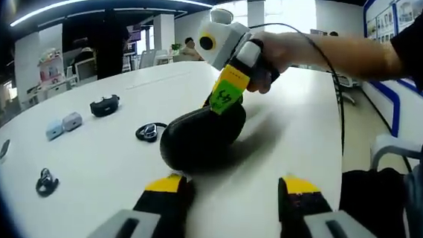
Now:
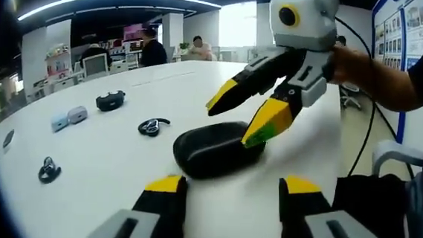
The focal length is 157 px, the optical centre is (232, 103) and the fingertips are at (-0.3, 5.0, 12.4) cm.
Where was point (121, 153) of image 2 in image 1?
[119, 161]
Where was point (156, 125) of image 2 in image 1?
[154, 130]
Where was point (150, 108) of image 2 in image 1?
[145, 112]
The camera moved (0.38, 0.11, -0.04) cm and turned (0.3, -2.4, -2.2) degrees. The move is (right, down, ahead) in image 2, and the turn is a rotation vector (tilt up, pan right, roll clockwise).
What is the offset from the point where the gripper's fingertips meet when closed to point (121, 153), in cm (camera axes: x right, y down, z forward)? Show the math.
Match in image 1: (119, 161)
Lens distortion: too large to triangulate
Estimated depth: about 14.4 cm
Right of the camera: about -12.9 cm
Down from the camera: about 5.8 cm
Offset = (right, down, depth) - fingertips = (-12.9, 5.8, 14.4) - (-0.3, 5.0, 12.4) = (-12.6, 0.8, 2.0) cm
Would closing now pinch that exact spot? no
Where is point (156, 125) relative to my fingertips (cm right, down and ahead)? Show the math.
Match in image 1: (154, 130)
Lens distortion: too large to triangulate
Estimated depth: about 19.7 cm
Right of the camera: about -10.4 cm
Down from the camera: about 3.0 cm
Offset = (right, down, depth) - fingertips = (-10.4, 3.0, 19.7) - (-0.3, 5.0, 12.4) = (-10.1, -2.0, 7.3) cm
Would closing now pinch that exact spot? no
